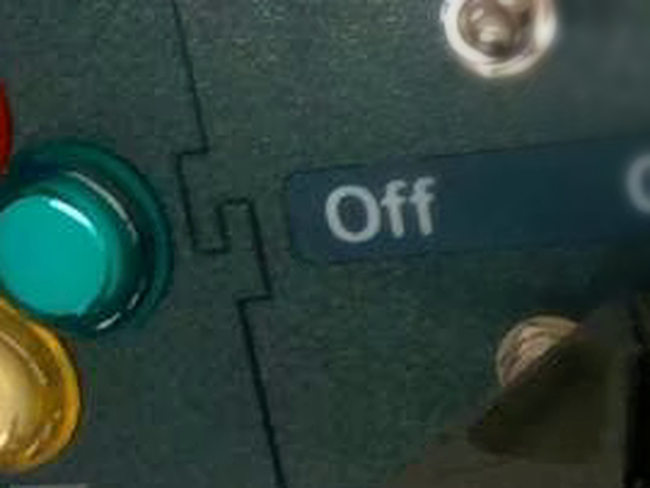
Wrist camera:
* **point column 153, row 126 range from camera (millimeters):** 171
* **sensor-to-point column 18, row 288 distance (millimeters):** 179
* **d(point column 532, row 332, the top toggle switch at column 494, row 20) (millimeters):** 47
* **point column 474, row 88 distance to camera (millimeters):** 148
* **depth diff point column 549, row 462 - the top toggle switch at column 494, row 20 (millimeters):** -57
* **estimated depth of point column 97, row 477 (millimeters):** 197
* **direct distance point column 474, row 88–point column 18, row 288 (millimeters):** 80
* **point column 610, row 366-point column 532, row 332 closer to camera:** point column 610, row 366
